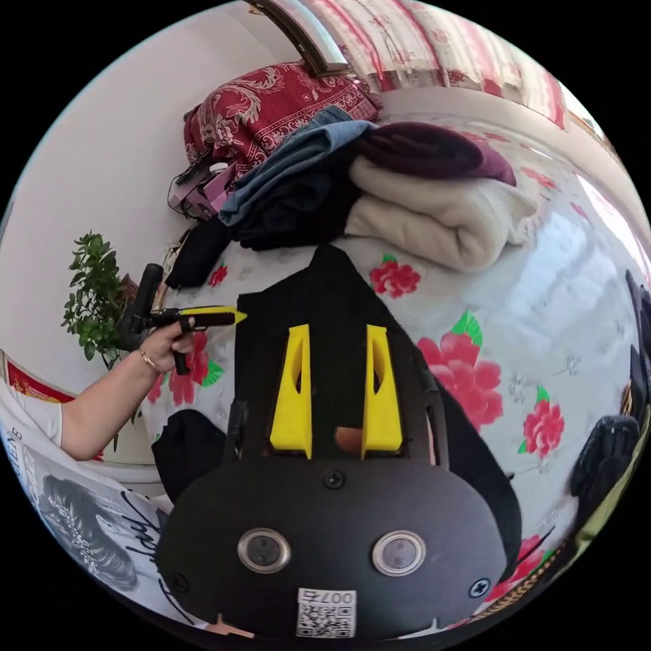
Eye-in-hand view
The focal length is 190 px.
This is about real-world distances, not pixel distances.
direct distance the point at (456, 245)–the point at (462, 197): 6.3cm.
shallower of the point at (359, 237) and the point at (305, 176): The point at (305, 176).
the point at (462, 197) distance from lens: 16.0cm.
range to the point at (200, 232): 52.3cm.
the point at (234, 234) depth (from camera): 37.2cm.
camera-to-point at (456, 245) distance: 20.1cm.
